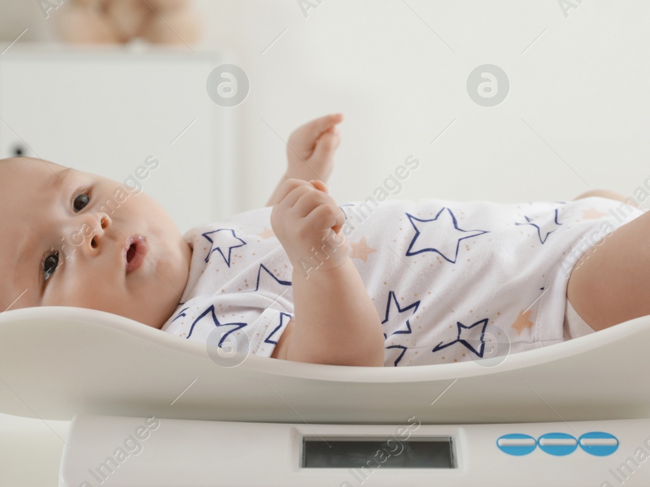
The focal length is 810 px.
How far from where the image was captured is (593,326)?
71cm

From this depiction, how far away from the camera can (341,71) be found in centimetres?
247

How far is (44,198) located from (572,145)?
1862mm

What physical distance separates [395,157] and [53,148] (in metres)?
0.98

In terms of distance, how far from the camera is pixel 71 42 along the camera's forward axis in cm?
231

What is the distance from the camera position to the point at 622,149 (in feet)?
7.75

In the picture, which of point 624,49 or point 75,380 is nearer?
point 75,380

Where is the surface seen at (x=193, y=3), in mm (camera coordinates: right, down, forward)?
(-405, -741, 2493)

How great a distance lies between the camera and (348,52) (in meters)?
2.46

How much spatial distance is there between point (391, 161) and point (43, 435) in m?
1.76

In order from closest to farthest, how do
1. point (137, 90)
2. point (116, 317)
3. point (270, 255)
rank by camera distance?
1. point (116, 317)
2. point (270, 255)
3. point (137, 90)

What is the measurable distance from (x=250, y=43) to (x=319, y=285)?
198cm

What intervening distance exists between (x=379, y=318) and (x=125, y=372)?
0.23m

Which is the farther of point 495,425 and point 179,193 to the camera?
point 179,193

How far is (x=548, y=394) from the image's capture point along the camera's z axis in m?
0.54

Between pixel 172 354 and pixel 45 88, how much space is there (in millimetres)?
1865

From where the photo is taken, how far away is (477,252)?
30.7 inches

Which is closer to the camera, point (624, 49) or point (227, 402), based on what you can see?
point (227, 402)

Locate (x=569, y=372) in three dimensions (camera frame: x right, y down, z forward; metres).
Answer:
(0.16, 0.08, 0.52)

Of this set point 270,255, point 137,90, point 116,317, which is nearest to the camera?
point 116,317

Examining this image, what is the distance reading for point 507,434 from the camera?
0.56 metres

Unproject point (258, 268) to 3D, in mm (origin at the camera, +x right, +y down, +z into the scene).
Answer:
(-68, 26, 836)

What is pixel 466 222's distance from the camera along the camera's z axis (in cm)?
82
